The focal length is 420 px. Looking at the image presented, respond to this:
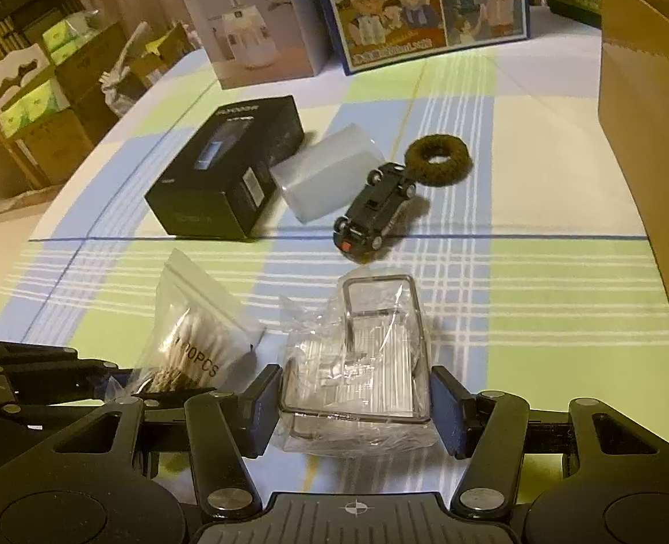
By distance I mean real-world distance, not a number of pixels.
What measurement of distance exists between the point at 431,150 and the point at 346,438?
231mm

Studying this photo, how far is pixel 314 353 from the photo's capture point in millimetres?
148

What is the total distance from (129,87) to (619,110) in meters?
1.148

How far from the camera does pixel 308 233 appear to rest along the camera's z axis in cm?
29.1

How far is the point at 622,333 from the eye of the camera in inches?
7.19

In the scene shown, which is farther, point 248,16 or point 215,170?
point 248,16

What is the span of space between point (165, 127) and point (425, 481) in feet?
1.566

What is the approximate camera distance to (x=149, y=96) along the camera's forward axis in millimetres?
577

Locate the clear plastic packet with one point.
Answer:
[357,369]

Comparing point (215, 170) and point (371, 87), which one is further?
point (371, 87)

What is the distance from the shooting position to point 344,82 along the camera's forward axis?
16.75 inches

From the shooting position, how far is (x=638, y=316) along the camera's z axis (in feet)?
0.606

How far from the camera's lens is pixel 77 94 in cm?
94.5

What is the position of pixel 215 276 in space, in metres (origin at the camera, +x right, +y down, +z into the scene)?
(-0.082, 0.003, 0.289)

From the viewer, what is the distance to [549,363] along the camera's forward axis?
0.610 ft

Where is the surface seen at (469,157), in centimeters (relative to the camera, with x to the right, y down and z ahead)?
(9.7, -8.2, 29.3)

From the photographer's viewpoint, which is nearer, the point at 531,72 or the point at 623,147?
the point at 623,147

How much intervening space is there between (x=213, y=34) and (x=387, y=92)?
225 mm
